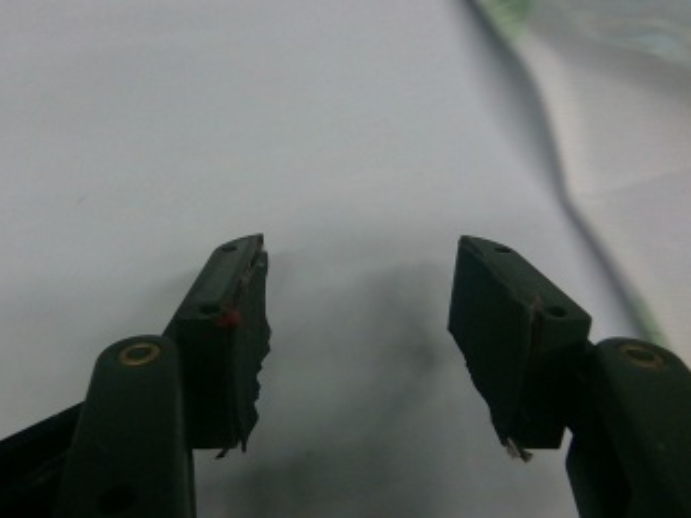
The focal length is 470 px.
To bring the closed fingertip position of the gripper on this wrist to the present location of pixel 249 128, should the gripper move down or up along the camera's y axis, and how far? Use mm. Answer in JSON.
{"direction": "up", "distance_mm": 45}

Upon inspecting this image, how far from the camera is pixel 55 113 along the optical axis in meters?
0.137

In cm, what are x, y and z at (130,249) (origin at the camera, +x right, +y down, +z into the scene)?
(-5.6, -0.2, 11.7)

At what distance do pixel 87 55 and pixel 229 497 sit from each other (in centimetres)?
14.3

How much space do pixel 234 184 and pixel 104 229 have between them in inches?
1.43

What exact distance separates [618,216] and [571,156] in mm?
22

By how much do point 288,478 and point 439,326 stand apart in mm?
48

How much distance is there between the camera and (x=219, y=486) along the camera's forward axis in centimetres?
9.4

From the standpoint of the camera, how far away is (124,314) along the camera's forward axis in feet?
0.359

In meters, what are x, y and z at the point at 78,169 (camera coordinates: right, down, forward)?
(-0.076, -0.026, 0.128)

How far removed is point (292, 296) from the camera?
114 millimetres

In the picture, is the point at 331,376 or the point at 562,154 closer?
the point at 331,376

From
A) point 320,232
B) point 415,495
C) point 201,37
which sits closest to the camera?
point 415,495

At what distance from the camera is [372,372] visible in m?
0.107

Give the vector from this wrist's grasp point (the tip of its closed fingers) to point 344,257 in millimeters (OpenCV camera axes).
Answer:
(-4, -7, 7)

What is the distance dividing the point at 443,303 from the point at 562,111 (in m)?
0.077

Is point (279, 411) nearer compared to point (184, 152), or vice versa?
point (279, 411)

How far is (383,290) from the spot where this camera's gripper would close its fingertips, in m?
0.007

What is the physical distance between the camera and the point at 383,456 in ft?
0.325

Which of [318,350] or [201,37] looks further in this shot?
[201,37]

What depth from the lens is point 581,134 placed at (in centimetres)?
14.3

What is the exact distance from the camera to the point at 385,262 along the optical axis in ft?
0.394

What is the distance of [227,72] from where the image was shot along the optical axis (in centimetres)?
14.8

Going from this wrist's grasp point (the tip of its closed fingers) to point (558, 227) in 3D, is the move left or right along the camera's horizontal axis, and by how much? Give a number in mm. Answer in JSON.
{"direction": "right", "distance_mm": 53}

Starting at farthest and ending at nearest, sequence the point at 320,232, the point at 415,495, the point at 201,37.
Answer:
the point at 201,37
the point at 320,232
the point at 415,495

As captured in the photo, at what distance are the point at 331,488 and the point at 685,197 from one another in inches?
4.83

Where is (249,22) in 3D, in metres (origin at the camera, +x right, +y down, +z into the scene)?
(-0.033, -0.082, 0.160)
